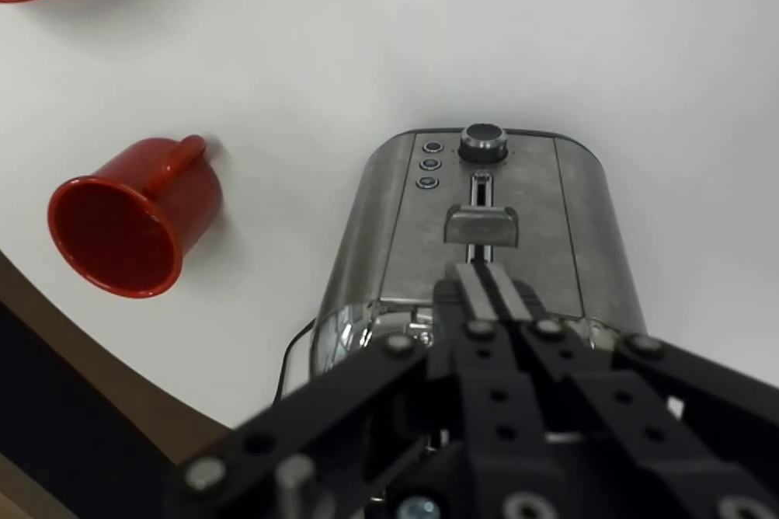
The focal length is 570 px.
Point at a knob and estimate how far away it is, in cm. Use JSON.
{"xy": [483, 143], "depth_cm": 31.5}
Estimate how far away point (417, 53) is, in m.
0.358
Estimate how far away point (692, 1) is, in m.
0.315
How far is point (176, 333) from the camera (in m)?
0.526
